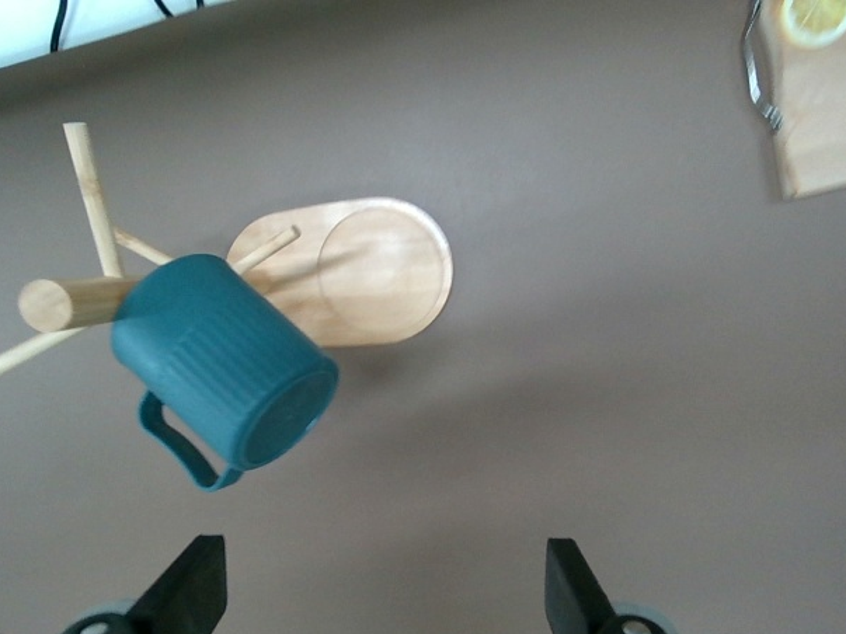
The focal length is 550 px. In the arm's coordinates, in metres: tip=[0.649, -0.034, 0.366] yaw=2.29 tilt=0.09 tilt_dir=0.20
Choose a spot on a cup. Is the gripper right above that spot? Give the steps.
Cup: at (220, 366)
Going straight down, the gripper lands at: (429, 342)
Error right in the picture ~ -0.090 m
Error up in the picture ~ 0.035 m (measured in the arm's xy plane; from this camera angle, the point appears below the landing spot)
Picture right, in the arm's axes = (cos(yaw), sin(yaw)) = (cos(2.29), sin(2.29)) = (-0.659, 0.752)
Picture up, in the arm's axes = (-sin(yaw), cos(yaw)) = (-0.752, -0.659)
Move = error right * picture right + error up * picture up = -0.090 * (-0.659, 0.752) + 0.035 * (-0.752, -0.659) = (0.033, -0.091) m
Goal = tip + move = (0.649, -0.034) + (0.033, -0.091) = (0.682, -0.125) m
Distance to move = sqrt(0.033**2 + (-0.091)**2) = 0.097 m
Lined up (within 0.02 m)? 0.097 >= 0.02, so no
